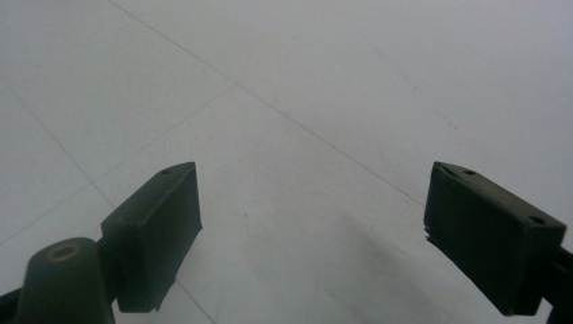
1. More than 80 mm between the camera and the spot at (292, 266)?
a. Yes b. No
a
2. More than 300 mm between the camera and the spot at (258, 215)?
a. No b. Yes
a
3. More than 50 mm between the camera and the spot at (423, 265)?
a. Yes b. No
a
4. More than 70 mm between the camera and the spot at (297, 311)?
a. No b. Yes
b
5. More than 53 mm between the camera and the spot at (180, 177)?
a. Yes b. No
a
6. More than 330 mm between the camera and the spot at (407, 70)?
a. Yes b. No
b
